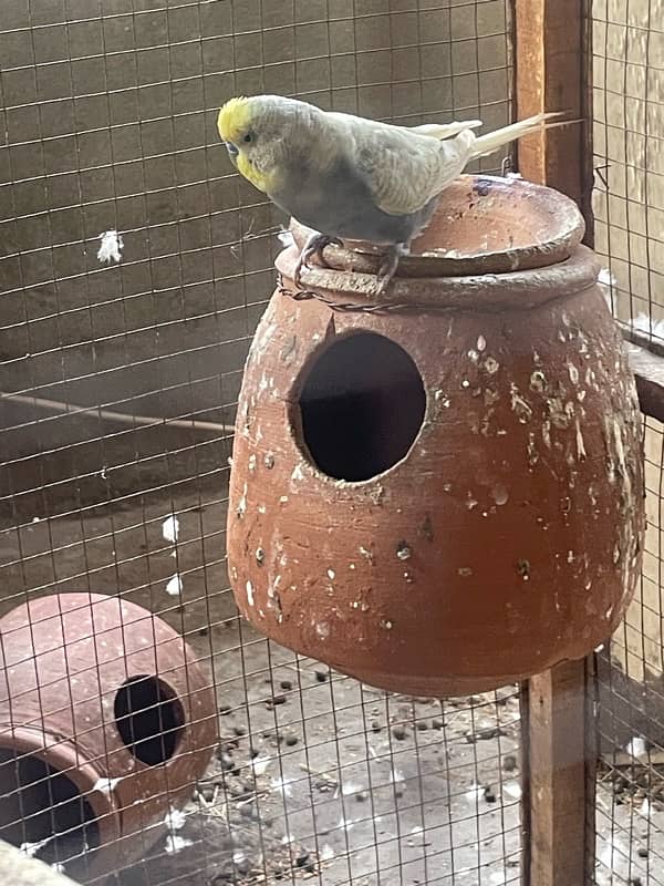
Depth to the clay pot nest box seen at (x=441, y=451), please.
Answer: The depth is 924mm.
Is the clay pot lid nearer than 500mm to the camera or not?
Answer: no
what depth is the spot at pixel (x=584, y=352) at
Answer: Estimated at 939mm.
